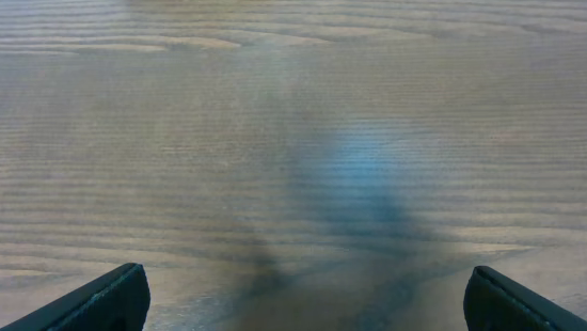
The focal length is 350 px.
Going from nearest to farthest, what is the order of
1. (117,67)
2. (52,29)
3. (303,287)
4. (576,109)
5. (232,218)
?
1. (303,287)
2. (232,218)
3. (576,109)
4. (117,67)
5. (52,29)

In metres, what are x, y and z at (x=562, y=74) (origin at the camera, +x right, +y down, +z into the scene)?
(0.207, -0.070, 0.256)

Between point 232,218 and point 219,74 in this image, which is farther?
point 219,74

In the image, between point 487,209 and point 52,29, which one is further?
point 52,29

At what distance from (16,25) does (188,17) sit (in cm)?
15.5

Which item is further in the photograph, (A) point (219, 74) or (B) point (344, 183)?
(A) point (219, 74)

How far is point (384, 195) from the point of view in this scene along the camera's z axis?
21.1 centimetres

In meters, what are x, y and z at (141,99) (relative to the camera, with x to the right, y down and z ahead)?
(-0.113, -0.049, 0.260)

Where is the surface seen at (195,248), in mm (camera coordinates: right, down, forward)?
(-55, 47, 200)

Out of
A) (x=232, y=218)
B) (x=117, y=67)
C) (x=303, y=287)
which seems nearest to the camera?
(x=303, y=287)

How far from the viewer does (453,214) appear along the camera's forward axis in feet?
0.665

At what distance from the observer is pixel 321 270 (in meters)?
0.190

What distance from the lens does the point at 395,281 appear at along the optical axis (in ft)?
0.607

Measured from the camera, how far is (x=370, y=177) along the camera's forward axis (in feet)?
0.715

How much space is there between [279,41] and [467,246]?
208mm

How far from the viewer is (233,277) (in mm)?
190

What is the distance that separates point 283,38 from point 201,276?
7.77 inches

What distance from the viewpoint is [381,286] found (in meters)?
0.184

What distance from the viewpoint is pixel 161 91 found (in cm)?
26.4

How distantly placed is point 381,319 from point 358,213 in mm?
59

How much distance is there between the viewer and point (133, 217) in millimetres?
211

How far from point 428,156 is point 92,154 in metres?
0.224

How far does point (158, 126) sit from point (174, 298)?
119 mm
